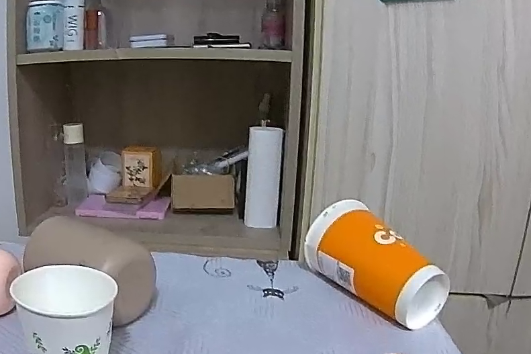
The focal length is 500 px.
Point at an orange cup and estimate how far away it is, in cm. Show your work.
Position in the image: (378, 271)
Opposite edges: (356, 297), (396, 234)
Apparent span = sqrt((396 - 356)**2 + (297 - 234)**2) = 75 px
Physical span ~ 7.0 cm
Depth = focal length * physical span / apparent span = 500 * 7.0 / 75 = 46.7 cm
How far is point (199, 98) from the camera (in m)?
1.024
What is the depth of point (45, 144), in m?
0.923
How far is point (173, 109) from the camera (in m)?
1.039
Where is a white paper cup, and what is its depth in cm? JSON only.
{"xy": [69, 331], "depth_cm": 28.4}
